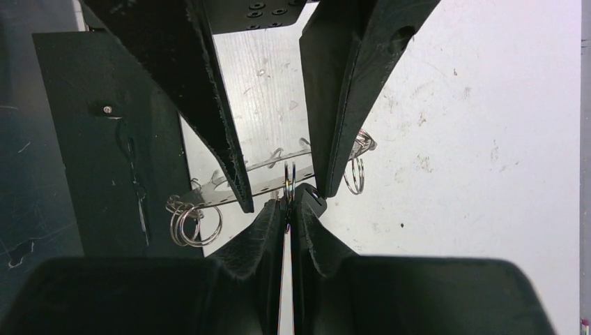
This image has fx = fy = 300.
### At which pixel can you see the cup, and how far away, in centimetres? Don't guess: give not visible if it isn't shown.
not visible

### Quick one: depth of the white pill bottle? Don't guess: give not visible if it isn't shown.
not visible

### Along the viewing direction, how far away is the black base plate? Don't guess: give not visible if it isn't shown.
34.9 cm

